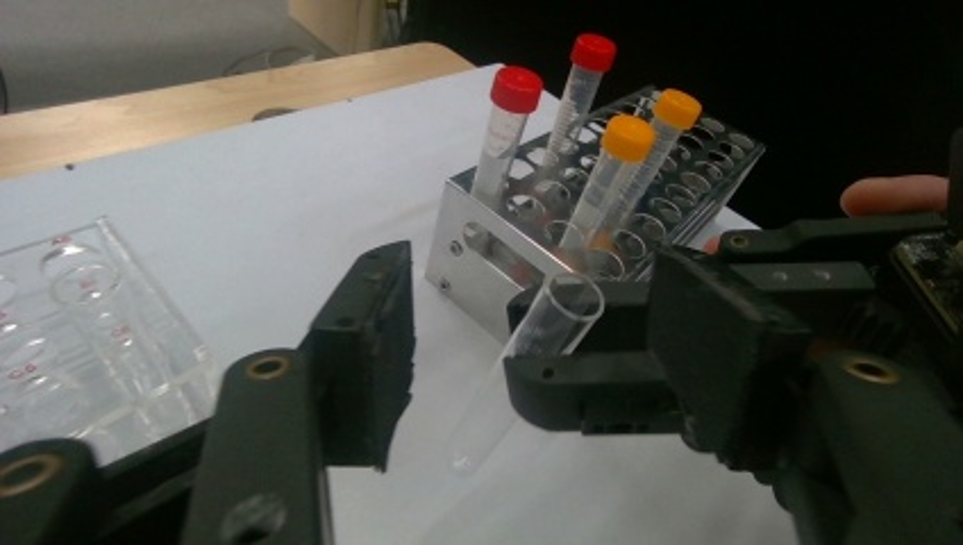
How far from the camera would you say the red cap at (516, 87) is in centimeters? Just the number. 20.3
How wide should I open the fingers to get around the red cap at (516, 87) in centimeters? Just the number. 2.0
